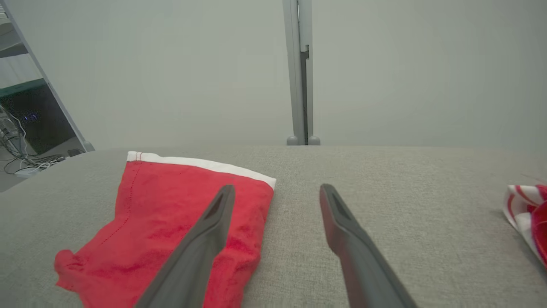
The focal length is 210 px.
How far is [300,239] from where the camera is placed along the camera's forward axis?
193 millimetres

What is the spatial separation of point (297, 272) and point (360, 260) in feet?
0.376

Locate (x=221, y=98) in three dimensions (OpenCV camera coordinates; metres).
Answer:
(-0.173, -0.239, 0.692)

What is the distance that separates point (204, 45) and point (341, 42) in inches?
15.21

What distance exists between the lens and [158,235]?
0.165 meters

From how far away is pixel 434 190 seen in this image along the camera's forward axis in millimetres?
234

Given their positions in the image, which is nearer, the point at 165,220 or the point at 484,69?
the point at 165,220

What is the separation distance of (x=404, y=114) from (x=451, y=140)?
162mm

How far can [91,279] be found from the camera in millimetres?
147

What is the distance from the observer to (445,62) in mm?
500

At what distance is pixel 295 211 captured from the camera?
22.4cm

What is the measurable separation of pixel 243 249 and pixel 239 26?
0.607 m

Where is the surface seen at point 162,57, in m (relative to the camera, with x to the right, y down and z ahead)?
(-0.351, -0.360, 0.658)

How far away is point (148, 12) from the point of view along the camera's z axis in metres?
0.592

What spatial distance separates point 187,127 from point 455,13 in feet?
2.715

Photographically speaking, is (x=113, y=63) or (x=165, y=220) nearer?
(x=165, y=220)

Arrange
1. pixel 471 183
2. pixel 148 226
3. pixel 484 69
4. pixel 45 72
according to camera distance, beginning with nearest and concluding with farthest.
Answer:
pixel 148 226
pixel 471 183
pixel 484 69
pixel 45 72

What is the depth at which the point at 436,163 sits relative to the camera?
284mm

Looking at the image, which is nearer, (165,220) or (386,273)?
(386,273)

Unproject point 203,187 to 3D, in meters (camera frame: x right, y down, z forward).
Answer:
(-0.067, 0.016, 0.201)

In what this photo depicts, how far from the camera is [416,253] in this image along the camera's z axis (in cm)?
17.0

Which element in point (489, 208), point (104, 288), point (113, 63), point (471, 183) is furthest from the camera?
point (113, 63)

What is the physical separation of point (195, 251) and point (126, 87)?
90.8 cm
